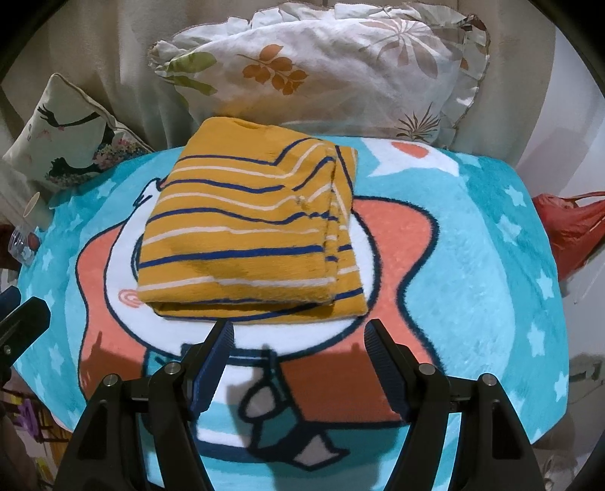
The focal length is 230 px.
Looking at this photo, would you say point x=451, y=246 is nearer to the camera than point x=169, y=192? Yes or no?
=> no
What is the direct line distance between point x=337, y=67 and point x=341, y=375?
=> ~13.5 inches
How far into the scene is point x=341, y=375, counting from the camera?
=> ~7.2 inches
